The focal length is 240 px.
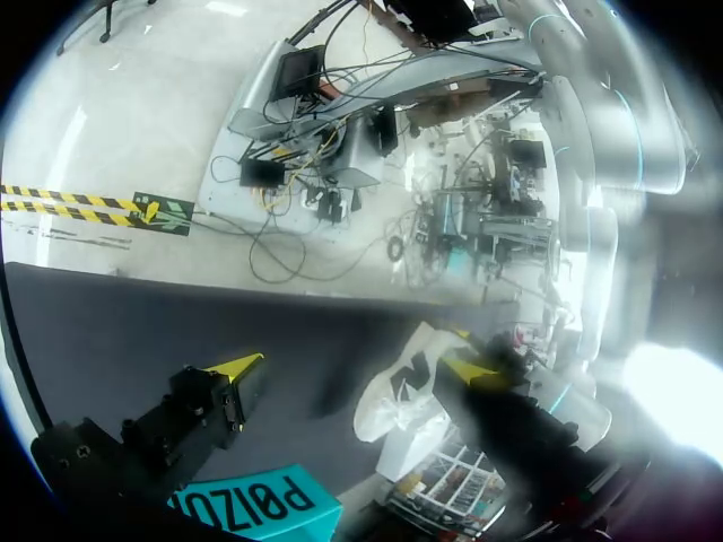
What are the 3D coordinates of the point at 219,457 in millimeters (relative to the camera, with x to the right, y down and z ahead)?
(-245, 338, 286)

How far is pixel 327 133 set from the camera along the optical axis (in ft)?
3.232

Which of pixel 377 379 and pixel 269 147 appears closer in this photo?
pixel 377 379

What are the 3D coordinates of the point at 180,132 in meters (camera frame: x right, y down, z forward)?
(-0.754, -0.615, 0.695)

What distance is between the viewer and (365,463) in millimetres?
617

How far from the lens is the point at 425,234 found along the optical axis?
2.073m

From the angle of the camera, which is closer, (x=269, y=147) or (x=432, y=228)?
(x=269, y=147)

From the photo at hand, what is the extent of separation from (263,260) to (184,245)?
0.395m

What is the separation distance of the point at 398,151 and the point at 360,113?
83.4 cm

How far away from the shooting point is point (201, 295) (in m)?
0.277

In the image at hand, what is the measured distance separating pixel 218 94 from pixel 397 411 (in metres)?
1.385

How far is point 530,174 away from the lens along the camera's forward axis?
185.0 cm

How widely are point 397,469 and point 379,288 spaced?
4.100ft

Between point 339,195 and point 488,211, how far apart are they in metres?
1.713

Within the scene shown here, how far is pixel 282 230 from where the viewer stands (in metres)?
1.075

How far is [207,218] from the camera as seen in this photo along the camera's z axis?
34.39 inches

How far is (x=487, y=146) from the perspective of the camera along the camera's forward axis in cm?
236.6

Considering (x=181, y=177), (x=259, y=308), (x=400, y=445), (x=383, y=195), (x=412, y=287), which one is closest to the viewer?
(x=259, y=308)

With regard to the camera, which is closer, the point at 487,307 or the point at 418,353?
the point at 418,353

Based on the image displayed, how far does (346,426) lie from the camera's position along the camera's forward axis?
1.689ft

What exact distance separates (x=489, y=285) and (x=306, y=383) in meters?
2.907

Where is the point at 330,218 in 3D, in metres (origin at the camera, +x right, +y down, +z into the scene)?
(-0.115, -0.277, 1.170)

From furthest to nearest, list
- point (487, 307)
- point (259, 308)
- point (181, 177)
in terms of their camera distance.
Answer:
point (487, 307) > point (181, 177) > point (259, 308)
